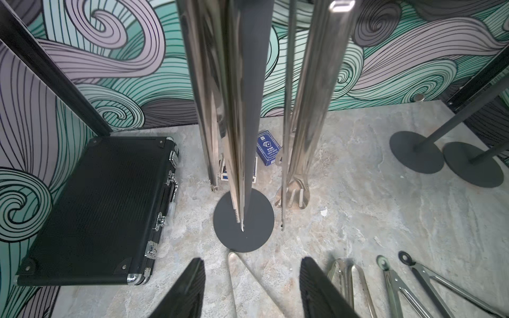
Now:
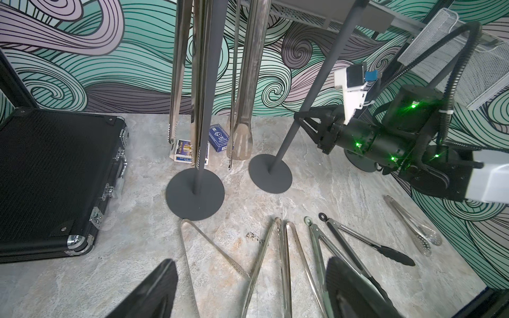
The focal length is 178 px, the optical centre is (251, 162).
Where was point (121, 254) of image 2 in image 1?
hidden
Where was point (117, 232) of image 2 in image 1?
[171, 259]
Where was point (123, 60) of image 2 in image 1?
[168, 76]
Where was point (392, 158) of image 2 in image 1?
moved
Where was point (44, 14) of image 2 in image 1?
[97, 47]
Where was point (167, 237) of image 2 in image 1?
[214, 270]
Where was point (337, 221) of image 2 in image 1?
[427, 267]
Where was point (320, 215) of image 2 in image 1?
[401, 254]
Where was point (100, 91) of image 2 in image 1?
[154, 107]
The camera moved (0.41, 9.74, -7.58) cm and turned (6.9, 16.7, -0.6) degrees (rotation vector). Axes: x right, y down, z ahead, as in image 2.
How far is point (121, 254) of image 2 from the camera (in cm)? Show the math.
In image 1: hidden, so can't triangulate
Estimated depth ≈ 34.4 cm
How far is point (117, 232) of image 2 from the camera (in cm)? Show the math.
In image 1: (171, 259)
Lens distortion: small, but non-square pixels can throw off triangulation
Estimated depth ≈ 36.4 cm
